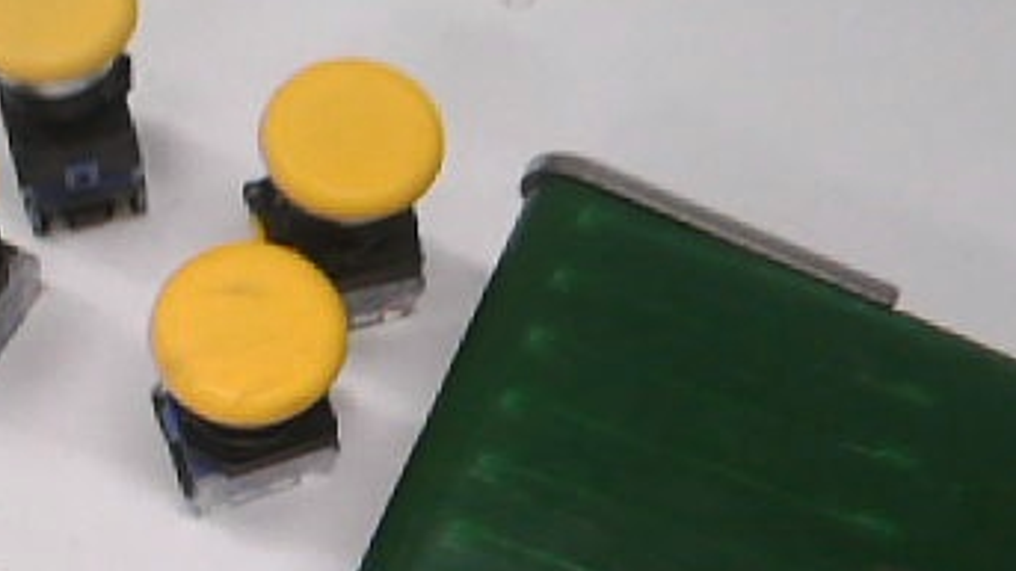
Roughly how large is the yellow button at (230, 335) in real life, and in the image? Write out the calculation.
True size ≈ 3.7 cm
Opposite edges: (152, 335), (345, 335)
Size in pixels = 345 - 152 = 193 px
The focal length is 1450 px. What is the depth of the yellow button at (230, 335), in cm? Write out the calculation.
Distance = focal length × true size / size in pixels = 1450 × 3.7 / 193 = 27.8 cm
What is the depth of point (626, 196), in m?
0.307
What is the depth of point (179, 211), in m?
0.371
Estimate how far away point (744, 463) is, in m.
0.288
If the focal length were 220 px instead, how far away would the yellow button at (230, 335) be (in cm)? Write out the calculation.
Distance = focal length × true size / size in pixels = 220 × 3.7 / 193 = 4.2 cm
